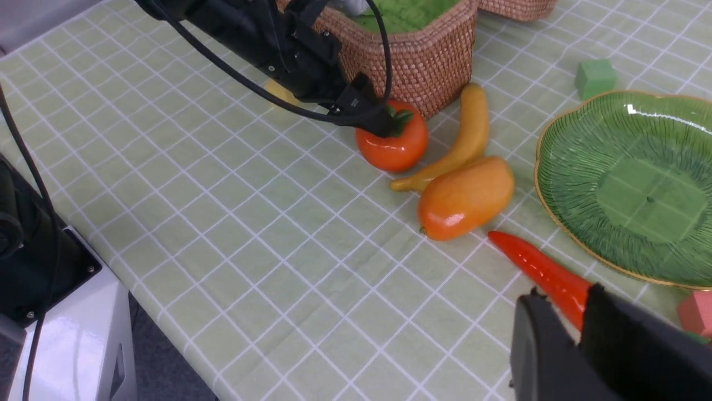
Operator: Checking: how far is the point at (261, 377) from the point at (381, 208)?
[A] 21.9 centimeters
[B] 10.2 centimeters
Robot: [A]
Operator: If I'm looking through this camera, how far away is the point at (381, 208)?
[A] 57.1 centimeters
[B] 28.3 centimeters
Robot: [A]
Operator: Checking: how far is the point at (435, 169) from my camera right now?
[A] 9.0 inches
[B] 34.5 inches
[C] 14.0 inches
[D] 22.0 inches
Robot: [D]
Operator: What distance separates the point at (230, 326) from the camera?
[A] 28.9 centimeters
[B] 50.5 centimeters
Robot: [B]
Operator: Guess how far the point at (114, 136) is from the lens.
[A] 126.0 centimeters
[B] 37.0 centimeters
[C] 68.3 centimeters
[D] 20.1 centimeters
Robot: [C]
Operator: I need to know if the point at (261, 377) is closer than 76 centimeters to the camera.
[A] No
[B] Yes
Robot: [B]
